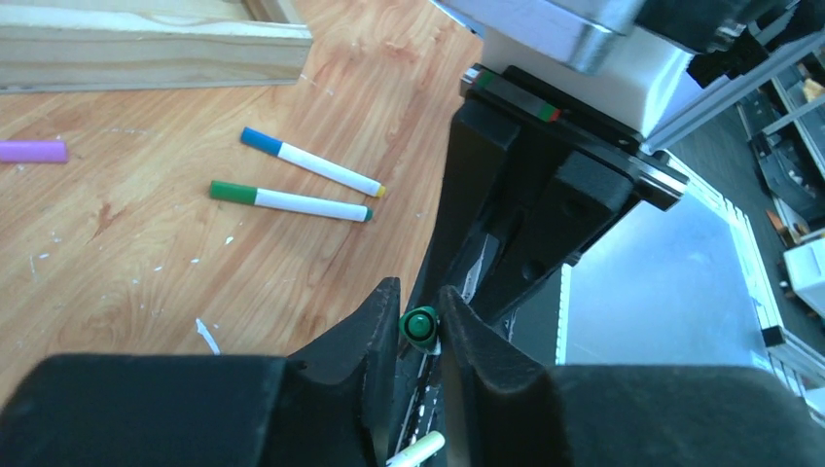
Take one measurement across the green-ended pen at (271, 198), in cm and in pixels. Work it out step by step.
True span ~ 12.0 cm
Opposite edges: (210, 188), (371, 215)
Span in the image = sqrt((371 - 210)**2 + (215 - 188)**2) = 163 px
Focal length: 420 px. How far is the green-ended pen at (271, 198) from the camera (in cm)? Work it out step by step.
Distance from the camera = focal length * true span / span in the image = 420 * 12.0 / 163 = 30.9 cm
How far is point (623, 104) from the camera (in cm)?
12.2
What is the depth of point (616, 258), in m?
0.52
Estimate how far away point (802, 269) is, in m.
3.01
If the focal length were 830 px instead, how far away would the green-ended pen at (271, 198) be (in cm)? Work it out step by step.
Distance from the camera = focal length * true span / span in the image = 830 * 12.0 / 163 = 61.1 cm
